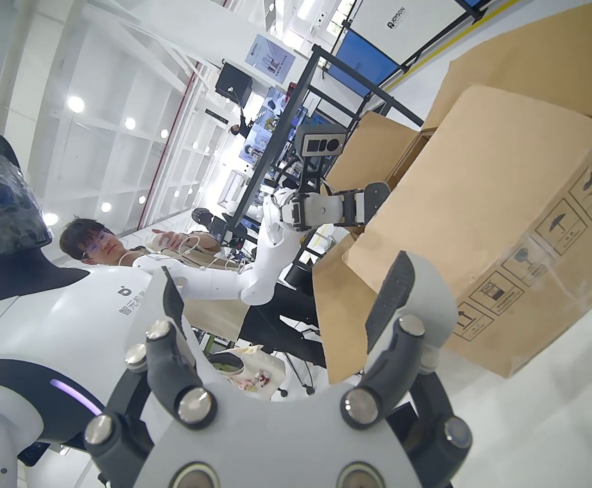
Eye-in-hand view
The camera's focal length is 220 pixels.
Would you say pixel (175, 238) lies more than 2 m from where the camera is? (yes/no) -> no
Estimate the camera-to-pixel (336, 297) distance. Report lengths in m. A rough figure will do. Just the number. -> 0.38
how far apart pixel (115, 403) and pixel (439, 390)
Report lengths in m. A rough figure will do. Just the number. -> 0.11
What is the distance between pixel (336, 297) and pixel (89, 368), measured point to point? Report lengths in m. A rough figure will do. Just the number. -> 0.36
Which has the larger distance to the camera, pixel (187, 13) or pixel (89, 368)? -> pixel (187, 13)
